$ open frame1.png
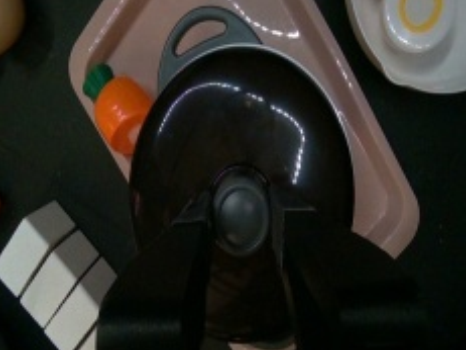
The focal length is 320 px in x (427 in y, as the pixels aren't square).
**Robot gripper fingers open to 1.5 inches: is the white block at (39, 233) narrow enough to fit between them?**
yes

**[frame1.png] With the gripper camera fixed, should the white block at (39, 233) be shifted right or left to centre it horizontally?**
right

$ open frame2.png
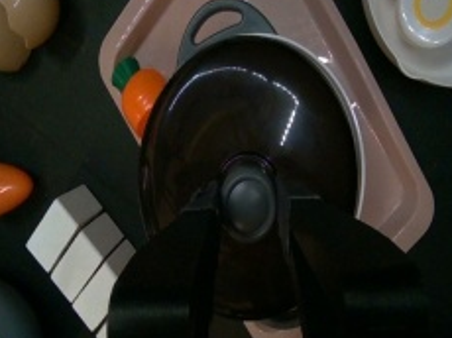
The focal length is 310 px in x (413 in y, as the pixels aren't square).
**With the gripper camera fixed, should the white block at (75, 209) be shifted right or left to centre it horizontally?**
right

